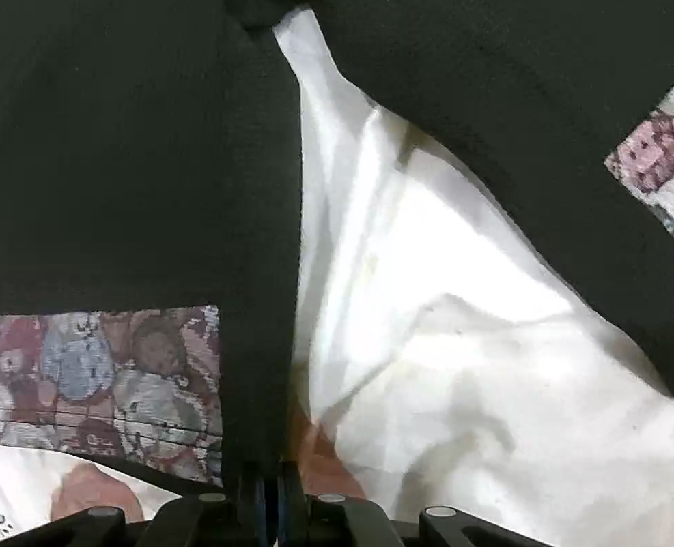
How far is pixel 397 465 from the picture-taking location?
0.160 meters

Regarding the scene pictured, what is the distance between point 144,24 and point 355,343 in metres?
0.134

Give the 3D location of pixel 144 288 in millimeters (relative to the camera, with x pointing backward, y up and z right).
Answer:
(-178, -5, -72)

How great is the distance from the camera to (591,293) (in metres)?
0.134

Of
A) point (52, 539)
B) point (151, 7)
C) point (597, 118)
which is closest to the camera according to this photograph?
point (52, 539)

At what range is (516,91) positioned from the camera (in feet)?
0.443

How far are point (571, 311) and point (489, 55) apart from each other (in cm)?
8.0

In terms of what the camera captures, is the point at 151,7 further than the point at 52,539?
Yes

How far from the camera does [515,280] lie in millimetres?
145

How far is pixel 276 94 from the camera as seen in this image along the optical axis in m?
0.149

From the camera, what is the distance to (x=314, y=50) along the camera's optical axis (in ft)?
0.519

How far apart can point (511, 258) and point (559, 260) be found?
15 mm

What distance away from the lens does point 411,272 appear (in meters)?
0.156

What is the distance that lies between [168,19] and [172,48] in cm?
1.2

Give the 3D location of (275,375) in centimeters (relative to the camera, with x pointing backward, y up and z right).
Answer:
(-14.5, -3.0, -1.8)

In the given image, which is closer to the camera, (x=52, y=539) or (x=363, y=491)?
(x=52, y=539)

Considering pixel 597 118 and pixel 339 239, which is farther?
pixel 339 239

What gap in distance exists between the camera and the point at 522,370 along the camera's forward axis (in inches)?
5.70

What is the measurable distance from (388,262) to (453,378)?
4.2cm

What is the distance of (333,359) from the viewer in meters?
0.167

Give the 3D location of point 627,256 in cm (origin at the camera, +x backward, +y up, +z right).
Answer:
(-12.8, 0.8, 8.5)

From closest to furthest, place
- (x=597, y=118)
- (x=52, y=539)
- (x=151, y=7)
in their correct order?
1. (x=52, y=539)
2. (x=597, y=118)
3. (x=151, y=7)

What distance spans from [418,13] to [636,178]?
0.080 metres
